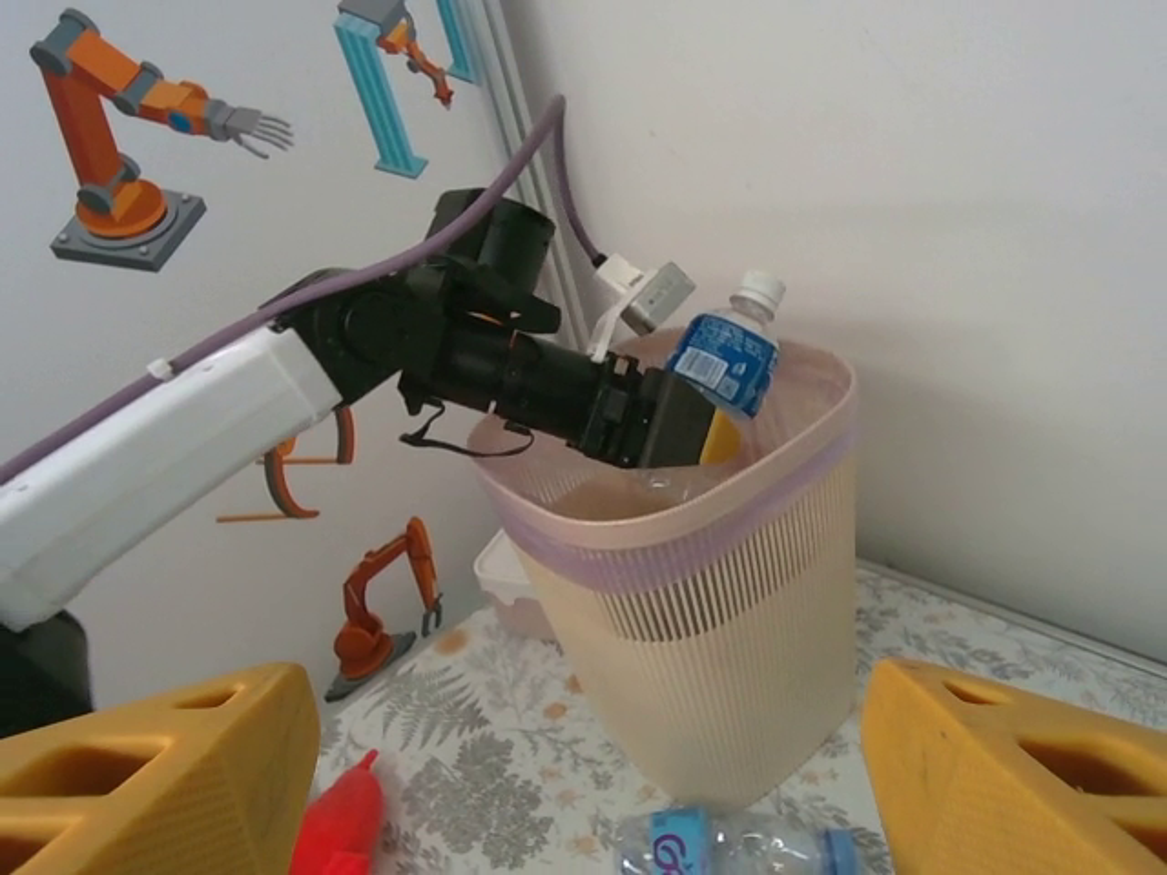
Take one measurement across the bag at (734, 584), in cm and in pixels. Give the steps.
Real size ~ 22.2 cm
Opposite edges: (566, 653), (855, 535)
Size in the image = sqrt((855 - 566)**2 + (653 - 535)**2) = 312 px
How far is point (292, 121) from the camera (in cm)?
68.1
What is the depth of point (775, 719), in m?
0.518
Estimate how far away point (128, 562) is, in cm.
66.6
